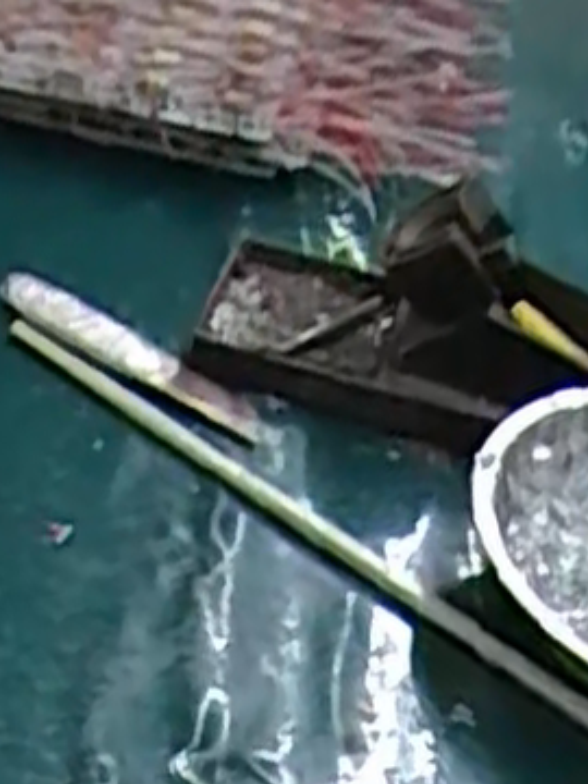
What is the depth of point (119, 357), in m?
0.478
